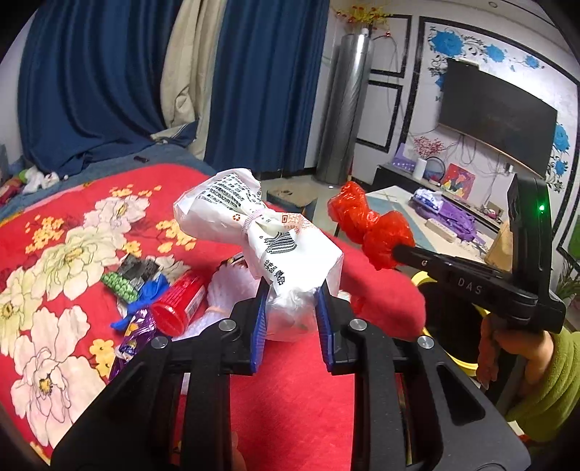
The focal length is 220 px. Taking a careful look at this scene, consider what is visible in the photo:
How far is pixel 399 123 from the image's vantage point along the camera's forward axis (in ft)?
6.504

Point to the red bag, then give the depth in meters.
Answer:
[366, 225], 0.228 meters

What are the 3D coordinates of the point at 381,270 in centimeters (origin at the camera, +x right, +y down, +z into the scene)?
(14.2, 6.1, 32.2)

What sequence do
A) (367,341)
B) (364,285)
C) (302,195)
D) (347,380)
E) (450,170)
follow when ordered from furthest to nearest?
1. (450,170)
2. (302,195)
3. (364,285)
4. (347,380)
5. (367,341)

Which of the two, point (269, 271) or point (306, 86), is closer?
point (269, 271)

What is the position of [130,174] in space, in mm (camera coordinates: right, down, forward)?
(-428, -151, 473)

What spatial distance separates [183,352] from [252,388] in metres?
0.121

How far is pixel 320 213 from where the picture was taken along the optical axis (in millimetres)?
1812

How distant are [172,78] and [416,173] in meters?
2.146

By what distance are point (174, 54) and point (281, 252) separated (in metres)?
1.666

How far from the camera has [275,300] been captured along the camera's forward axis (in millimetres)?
99

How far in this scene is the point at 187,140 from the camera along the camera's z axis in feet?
4.383

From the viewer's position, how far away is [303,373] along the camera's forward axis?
16.6cm

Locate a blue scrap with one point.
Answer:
(152, 294)

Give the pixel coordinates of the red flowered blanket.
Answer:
(65,254)

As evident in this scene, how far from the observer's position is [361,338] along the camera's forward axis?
67 mm

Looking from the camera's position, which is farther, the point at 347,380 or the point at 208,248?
the point at 208,248

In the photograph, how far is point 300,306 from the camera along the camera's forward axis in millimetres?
102

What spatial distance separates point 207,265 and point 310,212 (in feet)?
4.008

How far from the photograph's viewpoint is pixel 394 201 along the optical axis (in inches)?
42.57

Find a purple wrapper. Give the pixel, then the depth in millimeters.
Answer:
(134, 337), 119 millimeters

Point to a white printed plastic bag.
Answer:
(265, 236)

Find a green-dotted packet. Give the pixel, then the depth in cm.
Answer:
(120,283), 17.7 cm
